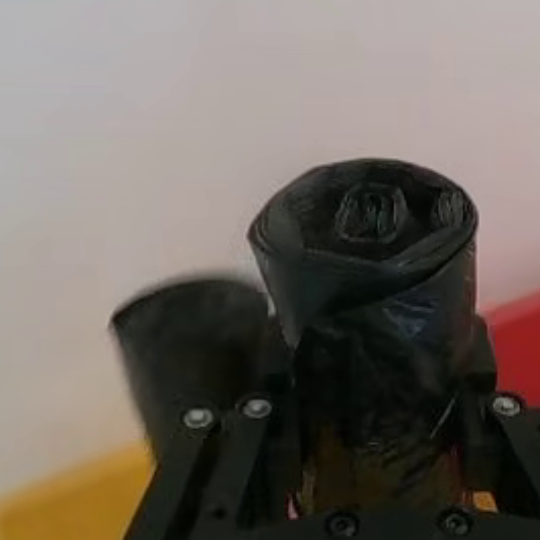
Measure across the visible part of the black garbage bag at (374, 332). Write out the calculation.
True size: about 3.6 cm
Opposite edges: (286, 337), (474, 328)
Size in the image = sqrt((474 - 286)^2 + (337 - 328)^2) = 188 px
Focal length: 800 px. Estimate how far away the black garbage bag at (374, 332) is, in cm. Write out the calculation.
Depth = focal length * true size / size in the image = 800 * 3.6 / 188 = 15.3 cm
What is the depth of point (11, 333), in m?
0.309
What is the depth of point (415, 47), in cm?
35.0
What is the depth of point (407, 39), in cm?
34.7
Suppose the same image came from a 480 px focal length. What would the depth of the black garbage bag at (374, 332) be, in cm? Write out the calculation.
Depth = focal length * true size / size in the image = 480 * 3.6 / 188 = 9.2 cm
